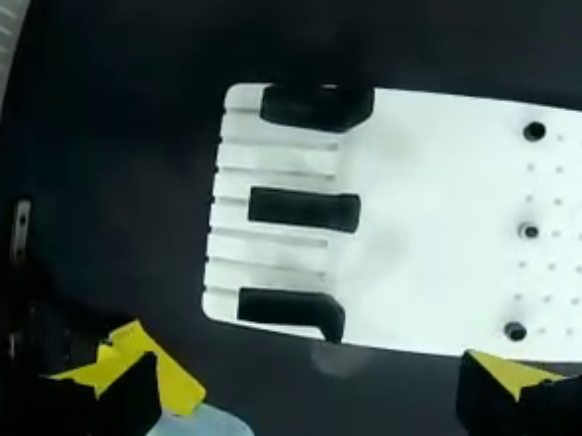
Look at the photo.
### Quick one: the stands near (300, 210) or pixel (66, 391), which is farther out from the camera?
stands near (300, 210)

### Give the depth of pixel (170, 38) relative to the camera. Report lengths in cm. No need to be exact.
29

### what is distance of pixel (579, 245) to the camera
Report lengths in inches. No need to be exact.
8

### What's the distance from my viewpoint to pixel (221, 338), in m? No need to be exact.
0.28

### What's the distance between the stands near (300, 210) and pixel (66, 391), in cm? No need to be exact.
17

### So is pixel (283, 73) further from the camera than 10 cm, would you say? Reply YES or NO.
YES

